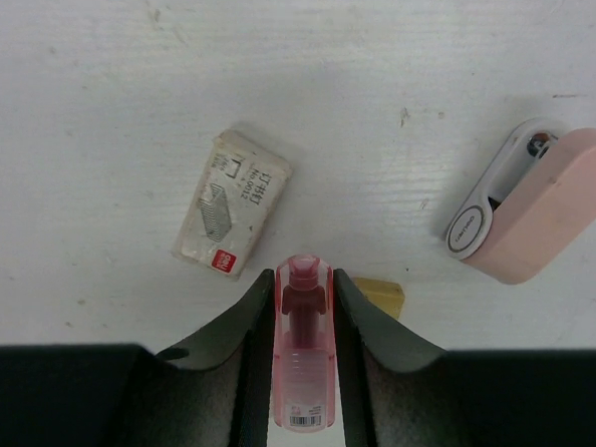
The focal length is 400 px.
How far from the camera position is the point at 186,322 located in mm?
192

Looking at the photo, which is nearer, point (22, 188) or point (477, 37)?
point (477, 37)

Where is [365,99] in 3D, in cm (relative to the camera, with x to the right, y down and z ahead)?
(2.7, -4.8, 15.4)

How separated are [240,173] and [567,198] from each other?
11.3cm

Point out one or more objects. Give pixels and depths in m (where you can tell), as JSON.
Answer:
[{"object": "tan block", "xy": [383, 296], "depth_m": 0.170}, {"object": "clear pink block", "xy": [304, 378]}, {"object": "white labelled box", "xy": [231, 217], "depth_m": 0.156}]

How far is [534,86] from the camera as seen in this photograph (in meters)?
0.149

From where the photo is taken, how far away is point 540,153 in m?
0.143

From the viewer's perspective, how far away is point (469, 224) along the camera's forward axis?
0.157m

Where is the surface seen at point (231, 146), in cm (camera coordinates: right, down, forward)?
(-2.5, -2.8, 14.7)

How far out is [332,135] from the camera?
6.26 inches

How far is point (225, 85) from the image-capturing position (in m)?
0.154

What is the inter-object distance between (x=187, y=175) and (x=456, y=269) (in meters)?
0.126

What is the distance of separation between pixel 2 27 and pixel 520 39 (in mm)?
195

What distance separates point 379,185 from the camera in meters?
0.165

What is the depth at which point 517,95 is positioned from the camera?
0.151 metres

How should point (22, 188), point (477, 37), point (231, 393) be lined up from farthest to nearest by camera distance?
point (22, 188) → point (477, 37) → point (231, 393)

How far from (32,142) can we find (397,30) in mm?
153
